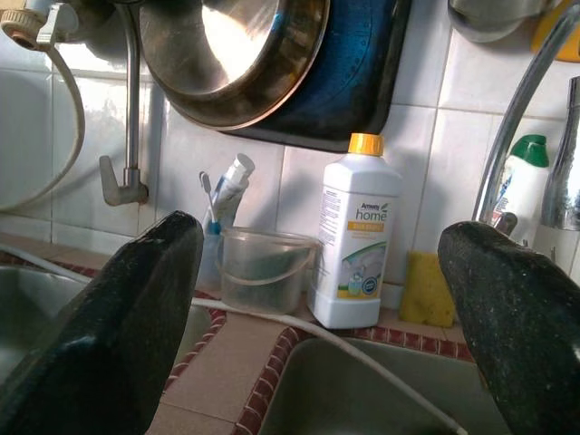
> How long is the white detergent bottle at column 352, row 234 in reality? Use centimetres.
approx. 22.5 cm
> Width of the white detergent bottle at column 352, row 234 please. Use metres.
approx. 0.083 m
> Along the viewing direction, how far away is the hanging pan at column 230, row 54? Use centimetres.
approx. 42.0 cm
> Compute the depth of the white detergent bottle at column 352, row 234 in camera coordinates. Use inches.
approx. 16.0 in
